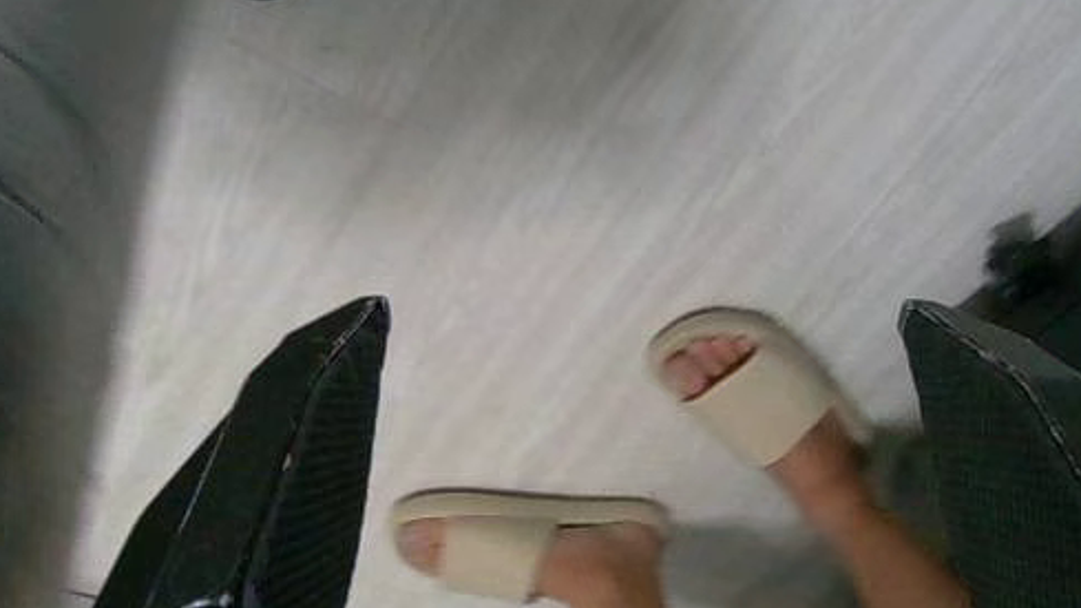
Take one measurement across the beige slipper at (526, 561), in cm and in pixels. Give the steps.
Physical size ≈ 8.5 cm
Opposite edges: (525, 600), (530, 494)
Size in pixels = √((530 − 525)² + (600 − 494)²) = 106 px
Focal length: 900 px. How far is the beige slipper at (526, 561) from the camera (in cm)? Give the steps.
Distance from the camera = focal length × physical size ÷ size in pixels = 900 × 8.5 ÷ 106 = 72.2 cm
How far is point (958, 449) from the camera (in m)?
0.10
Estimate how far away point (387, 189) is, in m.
0.61
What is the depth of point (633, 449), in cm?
74.4
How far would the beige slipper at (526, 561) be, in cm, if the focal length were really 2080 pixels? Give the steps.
Distance from the camera = focal length × physical size ÷ size in pixels = 2080 × 8.5 ÷ 106 = 166.8 cm
